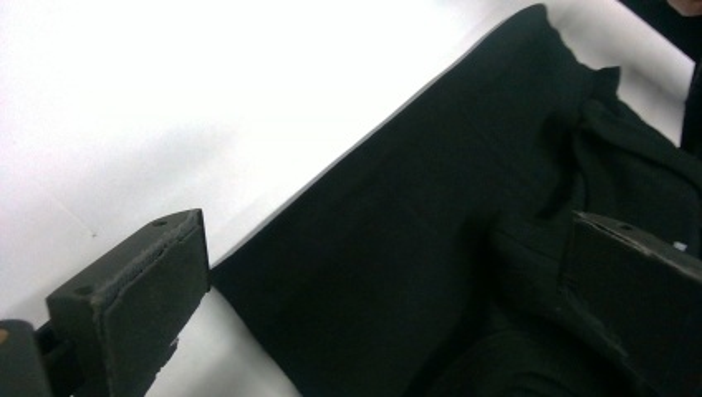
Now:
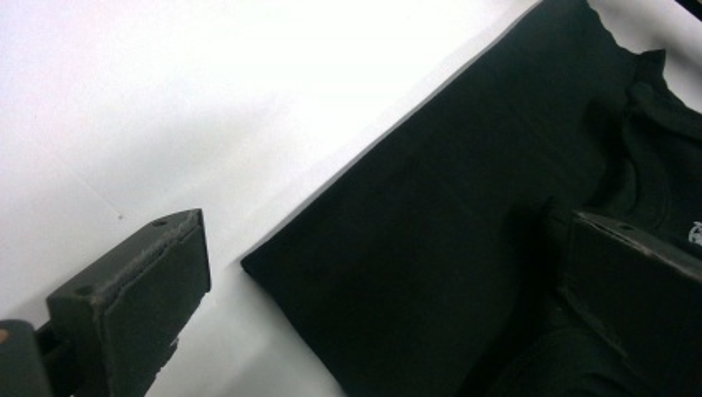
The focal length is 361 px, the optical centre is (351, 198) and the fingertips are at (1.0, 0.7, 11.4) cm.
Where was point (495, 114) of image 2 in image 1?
[454, 132]
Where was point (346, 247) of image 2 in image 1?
[305, 260]
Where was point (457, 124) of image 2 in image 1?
[417, 142]
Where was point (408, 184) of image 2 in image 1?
[366, 200]
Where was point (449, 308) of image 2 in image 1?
[400, 315]
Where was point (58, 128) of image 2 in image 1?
[36, 153]
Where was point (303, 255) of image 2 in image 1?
[263, 268]
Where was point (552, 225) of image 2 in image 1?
[497, 237]
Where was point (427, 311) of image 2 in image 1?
[380, 318]
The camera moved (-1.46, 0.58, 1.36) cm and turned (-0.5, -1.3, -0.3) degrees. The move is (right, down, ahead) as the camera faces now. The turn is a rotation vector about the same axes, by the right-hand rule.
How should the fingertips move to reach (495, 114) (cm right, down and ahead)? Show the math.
Same point in image 1: (454, 132)
Lens distortion: small
Corrected for the turn = (454, 132) rotated by (0.5, 1.3, 0.3) degrees = (463, 129)
Parallax in x = 463 - 495 = -32 px
Pixels from centre = 463 - 351 = 112 px
Depth = (focal length × move right - pixels from centre × move ahead) / parallax = (361 × (-1.46) - 112 × 1.36) / (-32) = (-527.06 - 152.32) / (-32) = -679.38 / (-32) = 21.2 cm
Right of the camera ≈ 8.6 cm
Down from the camera ≈ -5.0 cm
Offset = (right, down, depth) - fingertips = (8.6, -5.0, 21.2) - (1.0, 0.7, 11.4) = (7.6, -5.7, 9.8) cm
Would closing now pinch that exact spot? no
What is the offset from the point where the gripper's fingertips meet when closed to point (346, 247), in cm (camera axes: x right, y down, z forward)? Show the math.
Same point in image 1: (305, 260)
Lens distortion: small
Corrected for the turn = (305, 260) rotated by (0.5, 1.3, 0.3) degrees = (313, 256)
Parallax in x = 313 - 346 = -33 px
Pixels from centre = 313 - 351 = -38 px
Depth = (focal length × move right - pixels from centre × move ahead) / parallax = (361 × (-1.46) - (-38) × 1.36) / (-33) = (-527.06 - (-51.68)) / (-33) = -475.38 / (-33) = 14.4 cm
Right of the camera = (x - centre x) × depth / focal length = (346 - 351) × 14.4 / 361 = -0.2 cm
Down from the camera = (y - centre y) × depth / focal length = (247 - 198) × 14.4 / 361 = 2.0 cm
Offset = (right, down, depth) - fingertips = (-0.2, 2.0, 14.4) - (1.0, 0.7, 11.4) = (-1.2, 1.3, 3.0) cm
Would closing now pinch that exact spot? no
